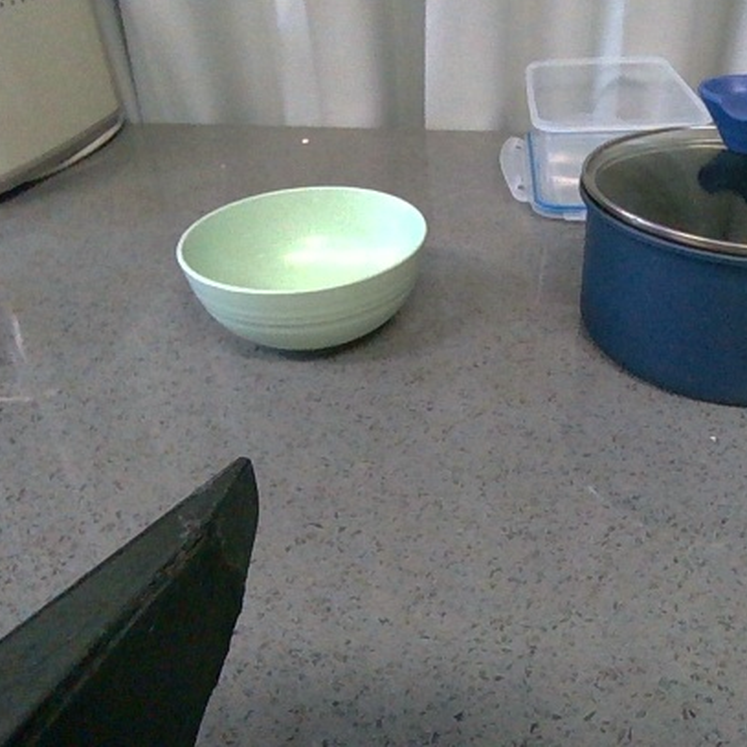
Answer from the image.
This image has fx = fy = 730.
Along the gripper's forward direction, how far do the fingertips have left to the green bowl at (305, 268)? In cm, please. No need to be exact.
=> 33 cm.
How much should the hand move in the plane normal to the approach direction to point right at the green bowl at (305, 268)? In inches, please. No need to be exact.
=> 5 in to the left, 5 in down.
